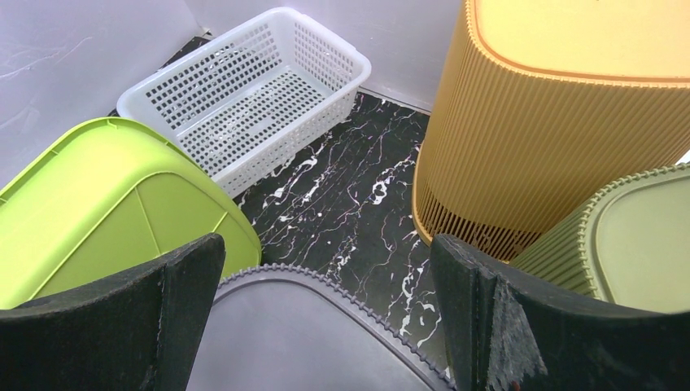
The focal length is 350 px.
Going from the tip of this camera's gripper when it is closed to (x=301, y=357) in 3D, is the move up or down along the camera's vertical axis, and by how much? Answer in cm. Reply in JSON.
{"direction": "down", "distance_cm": 5.8}

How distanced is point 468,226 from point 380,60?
1.140ft

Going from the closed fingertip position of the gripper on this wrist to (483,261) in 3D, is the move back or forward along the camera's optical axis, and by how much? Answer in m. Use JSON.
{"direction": "back", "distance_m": 0.041}

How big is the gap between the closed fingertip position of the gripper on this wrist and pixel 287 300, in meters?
0.051

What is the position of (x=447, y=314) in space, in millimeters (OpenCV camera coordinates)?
(37, 42, 127)

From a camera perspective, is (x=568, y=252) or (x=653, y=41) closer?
(x=568, y=252)

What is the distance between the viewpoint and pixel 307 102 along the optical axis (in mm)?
656

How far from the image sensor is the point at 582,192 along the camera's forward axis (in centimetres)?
31.9

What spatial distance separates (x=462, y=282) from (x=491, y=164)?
0.240m

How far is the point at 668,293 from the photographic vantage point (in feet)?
0.544

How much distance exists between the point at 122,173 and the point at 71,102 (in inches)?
20.53

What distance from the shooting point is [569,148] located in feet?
0.923

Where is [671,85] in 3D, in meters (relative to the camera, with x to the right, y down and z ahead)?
(0.210, -0.073, 0.225)

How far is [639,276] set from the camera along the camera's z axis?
0.171 m

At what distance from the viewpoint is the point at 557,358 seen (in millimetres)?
64

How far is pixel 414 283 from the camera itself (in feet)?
1.559

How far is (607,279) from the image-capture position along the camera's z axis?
168mm

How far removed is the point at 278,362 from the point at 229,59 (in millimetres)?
609

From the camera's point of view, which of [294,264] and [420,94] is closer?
[294,264]

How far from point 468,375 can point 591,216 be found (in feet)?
0.429

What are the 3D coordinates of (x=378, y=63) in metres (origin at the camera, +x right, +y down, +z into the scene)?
(0.059, -0.240, 0.622)

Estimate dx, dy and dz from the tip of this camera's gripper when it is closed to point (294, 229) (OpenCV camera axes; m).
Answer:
(-0.069, 0.028, 0.383)

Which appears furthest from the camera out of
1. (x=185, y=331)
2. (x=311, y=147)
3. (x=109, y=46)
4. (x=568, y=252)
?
(x=109, y=46)

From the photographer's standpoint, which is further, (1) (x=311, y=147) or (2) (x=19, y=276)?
(1) (x=311, y=147)

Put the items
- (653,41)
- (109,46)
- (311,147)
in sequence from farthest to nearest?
1. (109,46)
2. (311,147)
3. (653,41)

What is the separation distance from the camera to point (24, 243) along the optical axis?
27.4cm

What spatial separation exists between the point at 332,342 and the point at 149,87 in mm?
595
